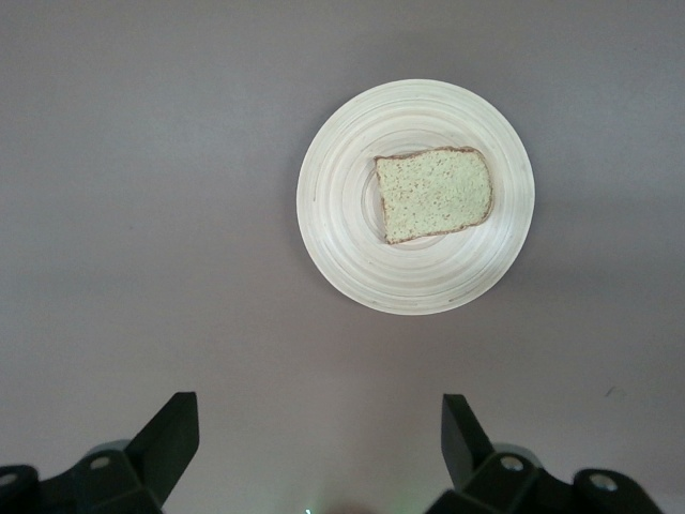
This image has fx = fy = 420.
Can I get the width of the plate @ (426, 275) in centimetres? A rough figure will do. Leave out the unit. 30
Estimate the bread @ (436, 192)'s real width, not how big it looks in the image. Answer in centimetres. A rough figure will do. Leave out the unit. 14
I want to know how far the bread @ (436, 192) is from the camera. Answer in centimetres. A rough figure will do. Leave out the unit. 54
